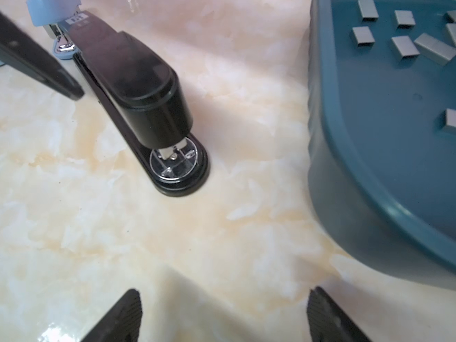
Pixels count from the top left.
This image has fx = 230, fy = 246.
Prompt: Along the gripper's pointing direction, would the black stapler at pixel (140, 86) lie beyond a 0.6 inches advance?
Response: yes

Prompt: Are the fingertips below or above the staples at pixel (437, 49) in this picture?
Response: below

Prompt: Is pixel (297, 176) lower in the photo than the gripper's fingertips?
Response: no

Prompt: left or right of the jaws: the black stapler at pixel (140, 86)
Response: left

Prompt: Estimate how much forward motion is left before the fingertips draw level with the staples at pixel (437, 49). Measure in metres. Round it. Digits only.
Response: 0.12

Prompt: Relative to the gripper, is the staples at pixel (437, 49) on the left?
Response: no

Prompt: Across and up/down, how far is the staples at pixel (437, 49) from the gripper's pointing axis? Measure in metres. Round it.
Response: 0.16 to the right; 0.08 up

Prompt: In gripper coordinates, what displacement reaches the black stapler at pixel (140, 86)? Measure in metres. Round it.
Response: 0.03 to the left; 0.07 up; 0.03 forward

